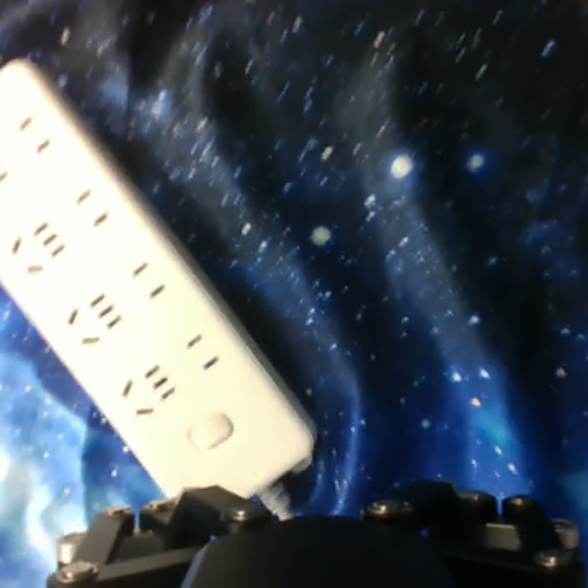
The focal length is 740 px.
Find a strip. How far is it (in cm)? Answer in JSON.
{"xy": [97, 276], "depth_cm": 34.4}
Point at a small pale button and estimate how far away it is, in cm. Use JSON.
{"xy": [211, 432], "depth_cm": 34.7}
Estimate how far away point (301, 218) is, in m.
0.364
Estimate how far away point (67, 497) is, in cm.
38.3
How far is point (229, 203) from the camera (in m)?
0.364
